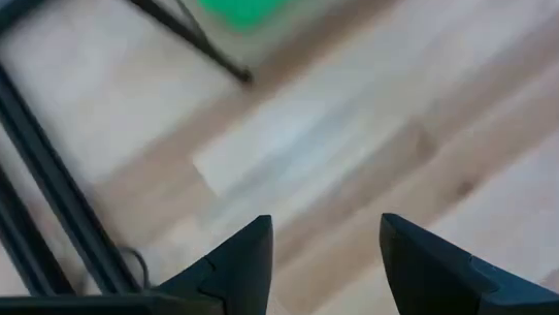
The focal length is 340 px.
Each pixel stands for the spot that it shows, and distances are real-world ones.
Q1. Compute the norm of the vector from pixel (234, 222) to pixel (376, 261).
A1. 13.1 centimetres

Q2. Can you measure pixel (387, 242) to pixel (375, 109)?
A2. 22.4 centimetres

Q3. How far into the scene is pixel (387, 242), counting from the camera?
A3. 9.7 centimetres

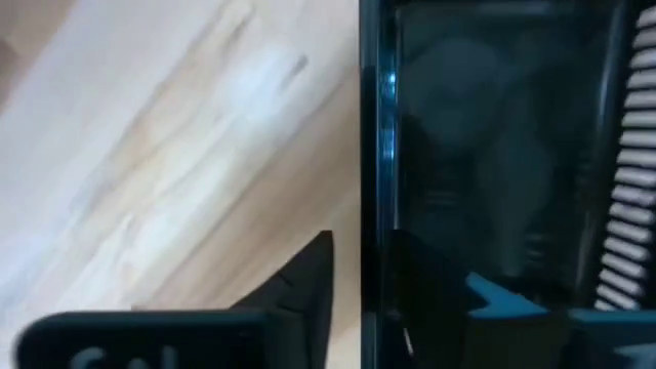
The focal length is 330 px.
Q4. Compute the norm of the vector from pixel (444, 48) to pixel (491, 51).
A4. 1.8 centimetres

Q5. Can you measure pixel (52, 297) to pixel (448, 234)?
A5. 18.8 centimetres

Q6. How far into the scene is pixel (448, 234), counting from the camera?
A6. 13.8 centimetres

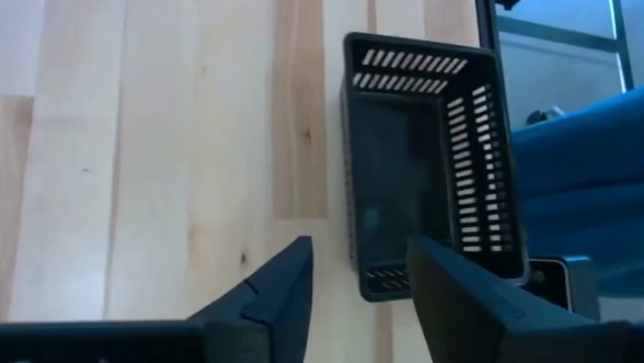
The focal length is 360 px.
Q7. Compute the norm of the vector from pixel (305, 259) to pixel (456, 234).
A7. 20.9 centimetres

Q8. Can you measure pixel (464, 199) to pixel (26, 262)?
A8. 28.1 centimetres

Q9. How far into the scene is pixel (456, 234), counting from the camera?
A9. 26.6 centimetres

